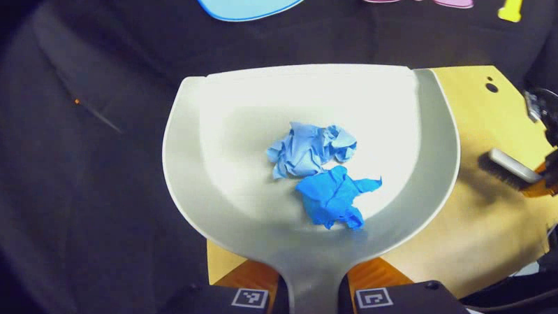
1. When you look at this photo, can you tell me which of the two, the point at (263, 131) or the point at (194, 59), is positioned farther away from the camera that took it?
The point at (194, 59)
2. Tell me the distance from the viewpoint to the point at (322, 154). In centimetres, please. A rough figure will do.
15 centimeters
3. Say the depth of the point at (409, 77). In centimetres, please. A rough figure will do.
15 centimeters
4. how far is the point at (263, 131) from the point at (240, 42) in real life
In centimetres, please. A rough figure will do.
34 centimeters
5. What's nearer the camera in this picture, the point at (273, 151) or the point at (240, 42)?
The point at (273, 151)
